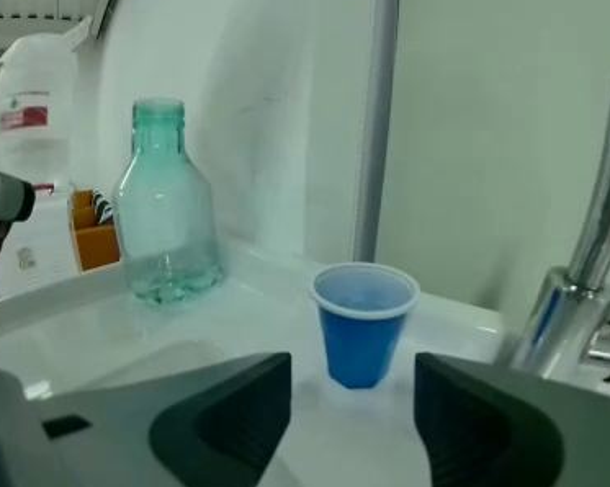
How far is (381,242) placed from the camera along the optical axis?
372 mm

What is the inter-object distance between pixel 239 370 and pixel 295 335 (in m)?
0.166

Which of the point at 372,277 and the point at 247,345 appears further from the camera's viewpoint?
the point at 247,345

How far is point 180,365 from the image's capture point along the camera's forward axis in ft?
0.696

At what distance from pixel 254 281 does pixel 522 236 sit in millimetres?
350

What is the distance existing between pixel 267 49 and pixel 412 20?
21.8cm

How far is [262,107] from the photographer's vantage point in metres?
0.304

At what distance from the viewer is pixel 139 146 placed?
261 mm

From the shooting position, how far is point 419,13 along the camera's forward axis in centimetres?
24.7

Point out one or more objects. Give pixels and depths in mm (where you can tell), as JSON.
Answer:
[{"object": "small blue cup", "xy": [362, 326], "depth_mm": 148}, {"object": "clear green bottle", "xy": [165, 211]}]

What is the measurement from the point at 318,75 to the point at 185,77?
0.395 m

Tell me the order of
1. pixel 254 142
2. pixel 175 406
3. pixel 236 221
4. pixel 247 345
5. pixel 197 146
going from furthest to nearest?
pixel 197 146 > pixel 236 221 > pixel 254 142 > pixel 247 345 > pixel 175 406

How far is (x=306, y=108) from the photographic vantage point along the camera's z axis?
25.5cm

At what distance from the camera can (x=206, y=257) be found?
31.4cm

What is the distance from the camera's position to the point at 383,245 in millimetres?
371

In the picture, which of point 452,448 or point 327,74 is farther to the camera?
point 327,74

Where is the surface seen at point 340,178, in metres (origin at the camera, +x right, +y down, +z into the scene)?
(0.046, -0.085, 0.314)

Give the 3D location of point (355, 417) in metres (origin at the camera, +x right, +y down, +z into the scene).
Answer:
(0.032, 0.126, 0.155)
